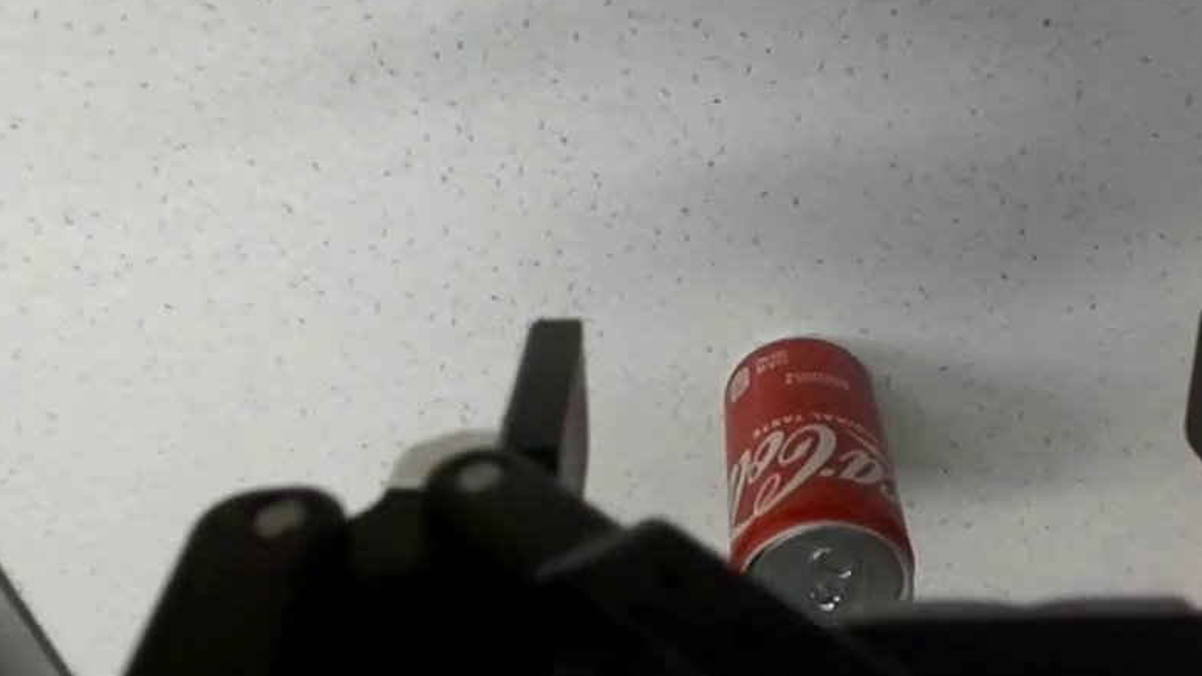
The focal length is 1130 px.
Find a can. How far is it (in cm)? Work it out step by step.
Pixel: (812, 443)
Endpoints: (728, 497), (889, 459)
Size in the image = sqrt((889 - 728)**2 + (497 - 459)**2) = 165 px
Real size ~ 5.4 cm
Depth = focal length * real size / size in the image = 1130 * 5.4 / 165 = 37.0 cm
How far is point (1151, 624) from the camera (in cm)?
9.2
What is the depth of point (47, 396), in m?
0.443
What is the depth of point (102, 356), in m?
0.433
